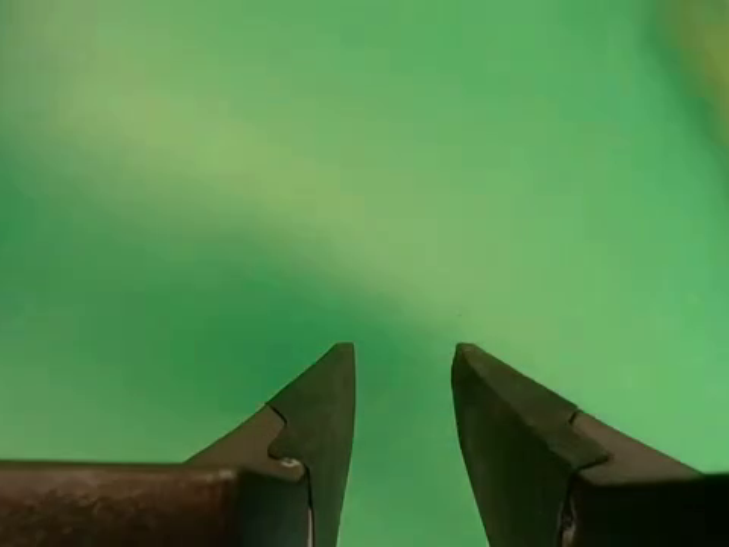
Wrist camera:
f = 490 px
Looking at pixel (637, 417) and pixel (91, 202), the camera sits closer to pixel (91, 202).
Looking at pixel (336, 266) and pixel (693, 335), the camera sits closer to pixel (336, 266).
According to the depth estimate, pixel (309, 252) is 15 cm from the camera.
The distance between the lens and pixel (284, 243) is 15 cm.
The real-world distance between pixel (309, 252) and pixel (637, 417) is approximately 13 cm.
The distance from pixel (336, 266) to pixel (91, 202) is 7 cm.
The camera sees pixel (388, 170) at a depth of 15 cm.
